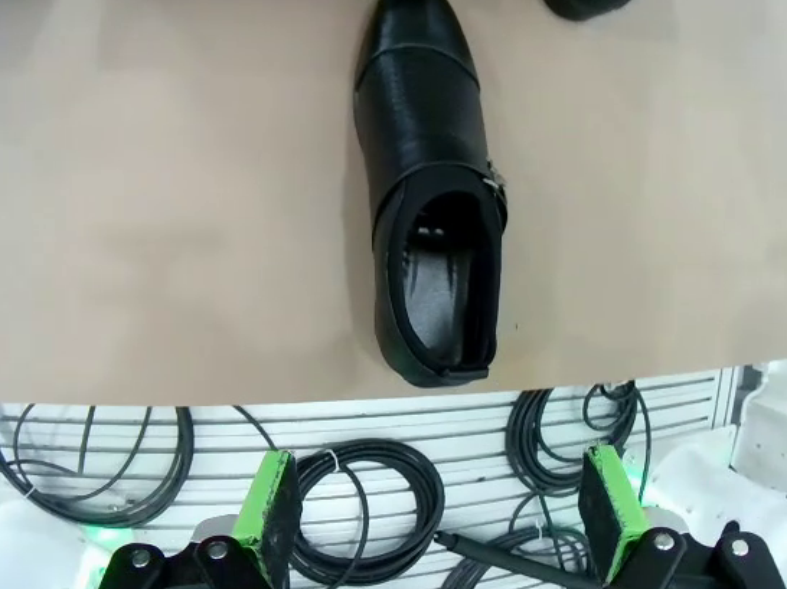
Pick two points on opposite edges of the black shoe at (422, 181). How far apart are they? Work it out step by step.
True size ≈ 7.2 cm
Edges: (369, 187), (495, 175)
Size in the image = √((495 − 369)² + (187 − 175)²) = 127 px
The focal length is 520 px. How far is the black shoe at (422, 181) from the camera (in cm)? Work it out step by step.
Depth = focal length × true size ÷ size in the image = 520 × 7.2 ÷ 127 = 29.5 cm
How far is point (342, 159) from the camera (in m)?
0.335
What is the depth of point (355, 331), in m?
0.355
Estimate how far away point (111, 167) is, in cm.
28.8
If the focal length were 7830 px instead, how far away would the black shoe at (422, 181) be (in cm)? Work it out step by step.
Depth = focal length × true size ÷ size in the image = 7830 × 7.2 ÷ 127 = 443.9 cm
